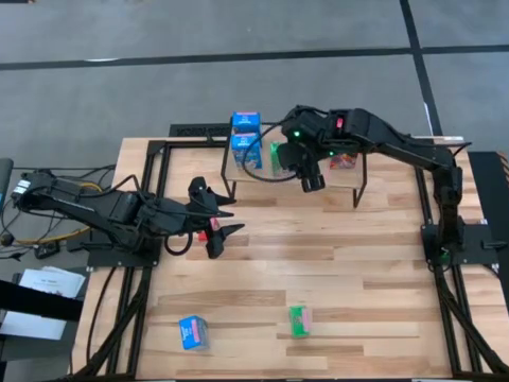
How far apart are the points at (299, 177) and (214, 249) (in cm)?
24.8
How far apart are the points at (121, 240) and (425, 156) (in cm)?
75.3
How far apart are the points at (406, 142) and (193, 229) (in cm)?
46.9
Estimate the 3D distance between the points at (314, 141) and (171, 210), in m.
0.300
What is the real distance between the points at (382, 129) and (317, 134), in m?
0.120
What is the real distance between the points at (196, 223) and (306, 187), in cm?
25.1
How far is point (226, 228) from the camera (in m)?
0.751
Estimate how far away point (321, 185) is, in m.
0.772
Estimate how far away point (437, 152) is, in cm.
64.7
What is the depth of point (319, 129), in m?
0.643
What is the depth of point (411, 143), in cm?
63.8
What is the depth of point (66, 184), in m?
0.676
